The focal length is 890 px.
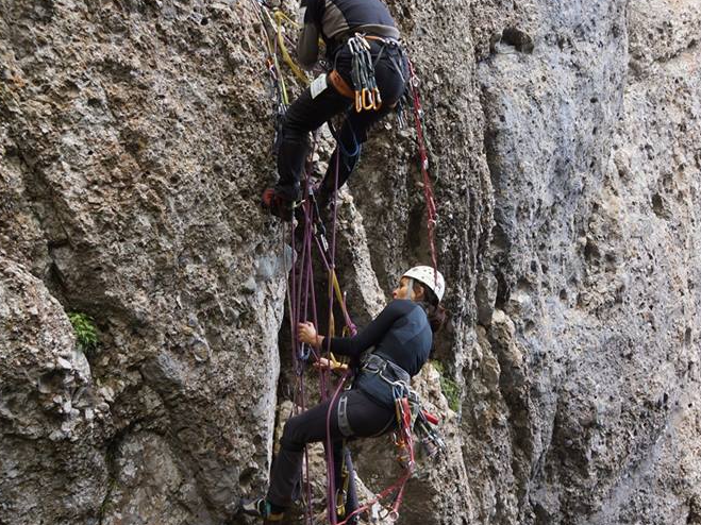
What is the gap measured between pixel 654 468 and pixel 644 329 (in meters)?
1.61

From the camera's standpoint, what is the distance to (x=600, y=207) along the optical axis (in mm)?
10007

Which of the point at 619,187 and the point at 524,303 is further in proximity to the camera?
the point at 619,187

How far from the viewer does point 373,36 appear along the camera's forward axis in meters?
5.78

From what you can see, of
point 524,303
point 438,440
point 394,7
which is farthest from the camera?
point 524,303

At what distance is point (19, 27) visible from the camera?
4937mm

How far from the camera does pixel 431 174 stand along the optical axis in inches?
297

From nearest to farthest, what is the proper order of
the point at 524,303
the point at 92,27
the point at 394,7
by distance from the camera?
the point at 92,27
the point at 394,7
the point at 524,303

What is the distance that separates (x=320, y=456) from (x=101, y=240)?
217 cm

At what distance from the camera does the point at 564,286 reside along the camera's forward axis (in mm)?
9338

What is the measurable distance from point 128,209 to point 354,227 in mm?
2067

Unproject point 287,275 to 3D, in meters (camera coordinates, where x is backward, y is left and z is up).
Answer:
(-6.26, 0.44, -0.09)

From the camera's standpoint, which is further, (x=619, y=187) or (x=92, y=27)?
(x=619, y=187)

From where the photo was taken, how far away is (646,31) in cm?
1164

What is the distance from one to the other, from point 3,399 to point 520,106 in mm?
5751

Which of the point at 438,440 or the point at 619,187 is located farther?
the point at 619,187

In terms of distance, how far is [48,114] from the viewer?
4970mm

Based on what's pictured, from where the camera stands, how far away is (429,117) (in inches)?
294

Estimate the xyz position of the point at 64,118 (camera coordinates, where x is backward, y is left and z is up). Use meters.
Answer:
(-5.03, 1.62, 0.82)

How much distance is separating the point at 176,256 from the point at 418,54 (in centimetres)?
306

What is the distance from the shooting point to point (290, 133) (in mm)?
5761

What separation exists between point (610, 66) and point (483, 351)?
13.0 feet

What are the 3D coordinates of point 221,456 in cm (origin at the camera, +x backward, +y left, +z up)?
(-554, 80, -121)
